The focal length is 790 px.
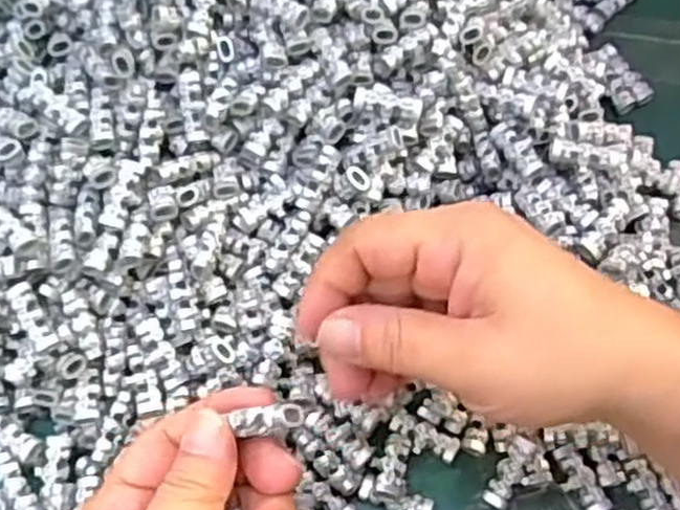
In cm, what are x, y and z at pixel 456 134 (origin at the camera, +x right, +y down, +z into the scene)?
(5.4, -5.5, 36.3)

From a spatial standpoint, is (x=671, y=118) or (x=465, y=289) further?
(x=671, y=118)

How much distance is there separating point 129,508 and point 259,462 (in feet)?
0.138

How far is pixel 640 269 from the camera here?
0.344m

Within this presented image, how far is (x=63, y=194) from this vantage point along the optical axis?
34.7 centimetres

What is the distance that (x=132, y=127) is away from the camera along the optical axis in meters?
0.347

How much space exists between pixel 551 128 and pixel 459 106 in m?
0.044

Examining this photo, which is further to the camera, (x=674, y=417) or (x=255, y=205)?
(x=255, y=205)

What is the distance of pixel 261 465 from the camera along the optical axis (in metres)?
0.259

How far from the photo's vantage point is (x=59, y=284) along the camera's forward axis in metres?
0.336

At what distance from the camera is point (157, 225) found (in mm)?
343

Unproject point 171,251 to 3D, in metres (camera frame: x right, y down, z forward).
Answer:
(-0.073, -0.001, 0.346)

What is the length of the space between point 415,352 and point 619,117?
0.222m

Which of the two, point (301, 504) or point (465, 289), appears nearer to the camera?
point (465, 289)

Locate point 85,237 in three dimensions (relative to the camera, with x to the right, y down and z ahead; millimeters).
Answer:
(-105, -7, 333)

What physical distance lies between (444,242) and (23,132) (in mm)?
204

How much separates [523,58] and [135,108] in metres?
0.176

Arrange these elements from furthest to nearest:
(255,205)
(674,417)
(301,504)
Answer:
(255,205), (301,504), (674,417)

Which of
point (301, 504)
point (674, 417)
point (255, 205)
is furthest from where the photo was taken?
point (255, 205)

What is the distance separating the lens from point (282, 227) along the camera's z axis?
34.9 centimetres

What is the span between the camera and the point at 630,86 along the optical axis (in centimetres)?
40.7

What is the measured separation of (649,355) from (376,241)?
0.092m

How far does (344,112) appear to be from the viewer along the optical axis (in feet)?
1.165
